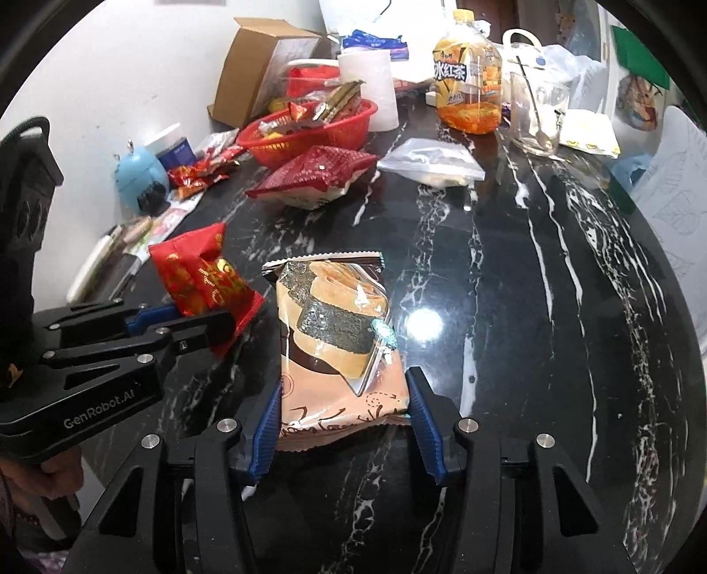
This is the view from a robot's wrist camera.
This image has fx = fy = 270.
**Question:** Tell me how wide the tan seaweed-roll snack packet at pixel (342,367) is. Roughly is fine. Reply in plain English.
**Answer:** The tan seaweed-roll snack packet at pixel (342,367) is roughly 50 mm across.

**Question:** Now determine: the tan seaweed-roll snack packet at pixel (342,367) or the red snack packet at pixel (199,280), which is farther from the camera? Reply in plain English.
**Answer:** Comparing how far the tan seaweed-roll snack packet at pixel (342,367) and the red snack packet at pixel (199,280) are from the camera, the farther is the red snack packet.

**Question:** Give the 3D distance separating the red snack packet at pixel (199,280) and the tan seaweed-roll snack packet at pixel (342,367). Roughly is fine. Reply in plain English.
**Answer:** The distance of the red snack packet at pixel (199,280) from the tan seaweed-roll snack packet at pixel (342,367) is about 91 mm.

**Question:** Find the distance between the paper towel roll at pixel (374,76) and the camera. Roughly is fine. Reply in plain English.
**Answer:** The paper towel roll at pixel (374,76) appears at a camera distance of 271 mm.

